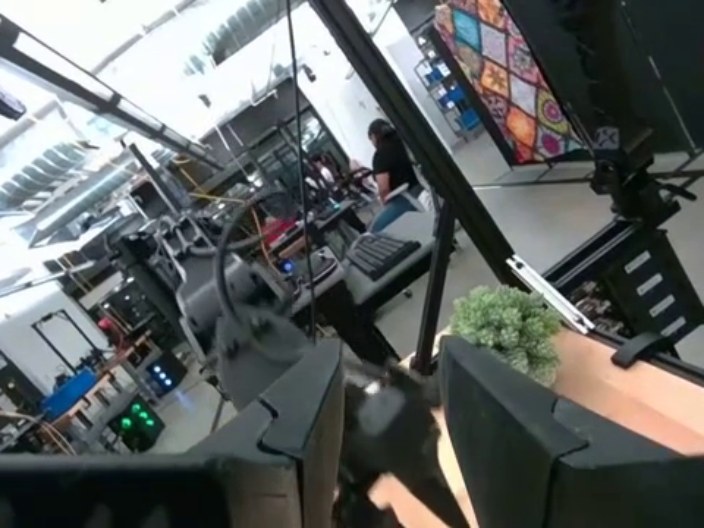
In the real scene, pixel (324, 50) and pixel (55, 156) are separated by 2.735 m, point to point.
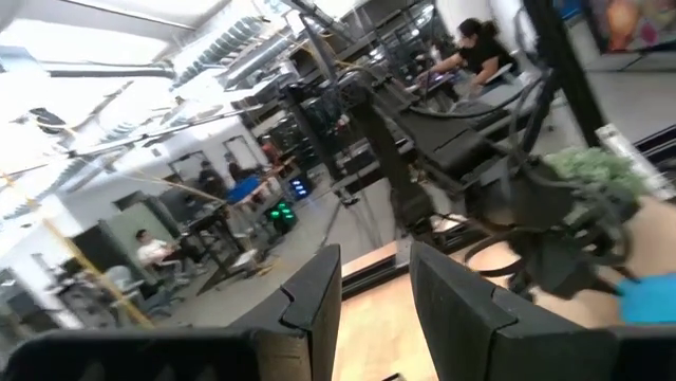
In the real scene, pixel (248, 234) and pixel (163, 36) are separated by 2.636 m, point to point.
